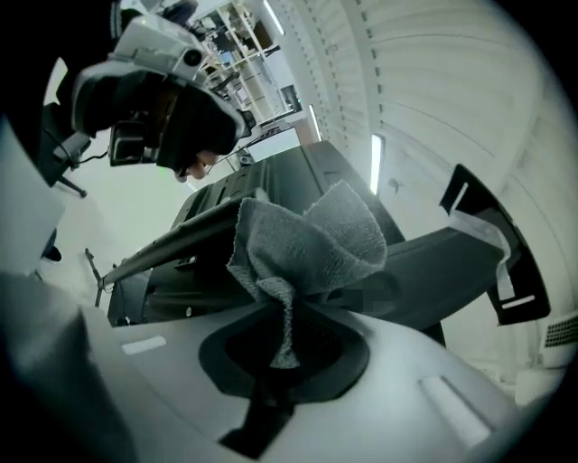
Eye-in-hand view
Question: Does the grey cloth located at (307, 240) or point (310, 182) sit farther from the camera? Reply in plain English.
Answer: Of the grey cloth located at (307, 240) and point (310, 182), the one farther from the camera is point (310, 182).

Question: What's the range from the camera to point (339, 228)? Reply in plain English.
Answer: The depth of point (339, 228) is 0.100 m.

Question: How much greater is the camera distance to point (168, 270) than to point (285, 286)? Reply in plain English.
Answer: With point (285, 286) set to zero depth, point (168, 270) sits at 0.183 m.

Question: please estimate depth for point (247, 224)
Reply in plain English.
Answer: Point (247, 224) sits 0.115 m from the camera.

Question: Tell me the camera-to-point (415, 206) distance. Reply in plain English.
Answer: The distance from the camera to point (415, 206) is 1.400 m.

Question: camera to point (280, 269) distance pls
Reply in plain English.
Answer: Point (280, 269) lies at roughly 0.108 m from the camera.

